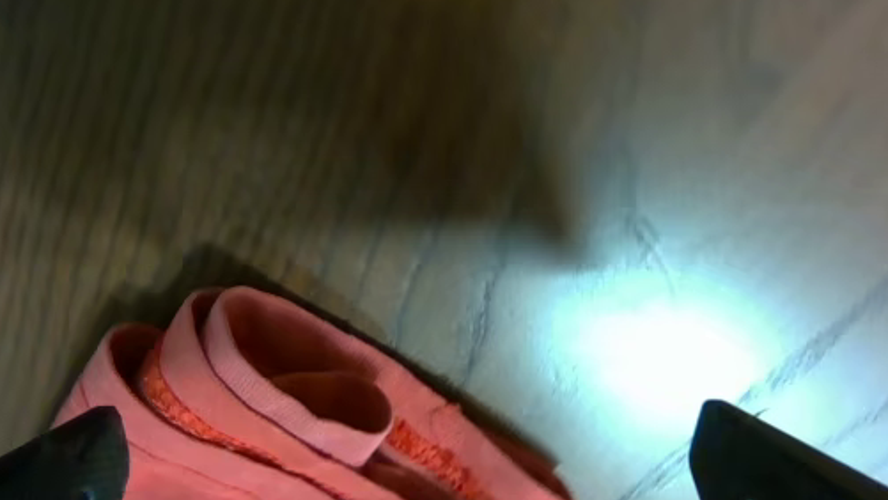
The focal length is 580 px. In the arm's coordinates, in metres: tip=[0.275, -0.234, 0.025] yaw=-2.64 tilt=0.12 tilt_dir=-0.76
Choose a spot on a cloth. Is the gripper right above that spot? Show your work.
Cloth: at (309, 458)
Spot straight below the gripper: (410, 343)
Error right in the image ≈ -0.022 m
Error up in the image ≈ -0.024 m
Image right, in the arm's axes = (cos(yaw), sin(yaw)) = (cos(-2.64), sin(-2.64)) = (-0.877, -0.481)
Image up, in the arm's axes = (-sin(yaw), cos(yaw)) = (0.481, -0.877)
Move = error right × image right + error up × image up = -0.022 × (-0.877, -0.481) + (-0.024) × (0.481, -0.877) = (0.008, 0.032) m
Goal = tip + move = (0.275, -0.234) + (0.008, 0.032) = (0.283, -0.202) m
Distance to move = √(0.008² + 0.032²) = 0.033 m
Lined up (within 0.02 m)? 0.033 ≥ 0.02, so no
